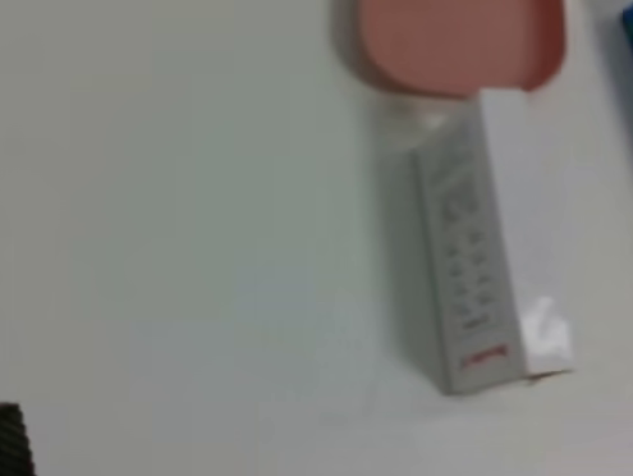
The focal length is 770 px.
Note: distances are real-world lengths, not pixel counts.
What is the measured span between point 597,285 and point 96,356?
276 mm

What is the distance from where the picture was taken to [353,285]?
1.350 ft

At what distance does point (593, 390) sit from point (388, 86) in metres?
0.20

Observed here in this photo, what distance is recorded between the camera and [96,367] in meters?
0.38

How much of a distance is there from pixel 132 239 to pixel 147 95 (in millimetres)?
82

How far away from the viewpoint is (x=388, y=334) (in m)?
0.41

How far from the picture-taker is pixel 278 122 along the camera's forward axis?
1.411ft

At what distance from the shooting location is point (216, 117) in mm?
424

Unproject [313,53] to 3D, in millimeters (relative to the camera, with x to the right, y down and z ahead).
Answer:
(-1, -107, 447)

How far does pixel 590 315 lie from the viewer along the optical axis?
1.433 ft

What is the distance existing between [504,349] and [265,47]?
0.705ft

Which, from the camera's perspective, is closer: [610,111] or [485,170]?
[485,170]

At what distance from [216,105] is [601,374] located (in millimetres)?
257

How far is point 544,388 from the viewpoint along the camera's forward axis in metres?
0.42

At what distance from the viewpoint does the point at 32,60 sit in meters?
0.41

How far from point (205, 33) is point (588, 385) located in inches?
11.30

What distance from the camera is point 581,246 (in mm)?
450

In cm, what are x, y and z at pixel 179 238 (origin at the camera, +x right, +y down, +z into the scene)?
(-7.1, 0.0, 40.1)

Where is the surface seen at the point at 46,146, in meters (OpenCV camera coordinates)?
(-0.138, -0.047, 0.401)
